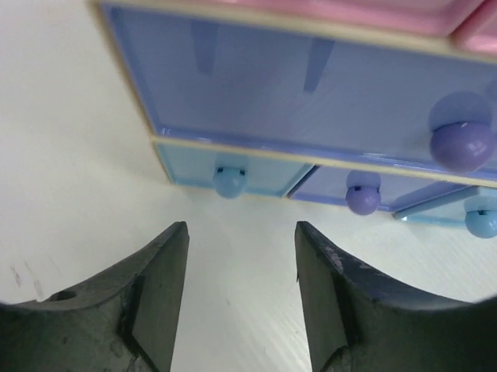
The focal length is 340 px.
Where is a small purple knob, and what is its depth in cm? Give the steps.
Location: (363, 195)
Edge pixels: (346, 200), (380, 200)
Apparent size = 380 − 346 = 34 px
True size ≈ 1.8 cm
Depth = focal length × true size / apparent size = 340 × 1.8 / 34 = 18.0 cm
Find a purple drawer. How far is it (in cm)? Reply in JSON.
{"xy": [405, 191], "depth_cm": 18.2}
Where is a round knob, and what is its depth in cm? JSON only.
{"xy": [462, 143], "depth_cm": 10.9}
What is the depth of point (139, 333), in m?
0.08
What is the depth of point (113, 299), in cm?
6.8
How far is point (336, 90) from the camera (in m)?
0.10
